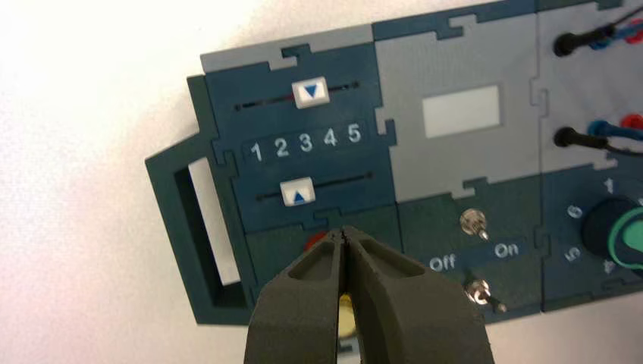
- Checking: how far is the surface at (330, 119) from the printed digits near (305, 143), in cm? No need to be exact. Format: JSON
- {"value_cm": 2}
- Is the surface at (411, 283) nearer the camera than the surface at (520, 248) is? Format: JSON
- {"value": true}
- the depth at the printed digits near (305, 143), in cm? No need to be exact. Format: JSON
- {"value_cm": 20}
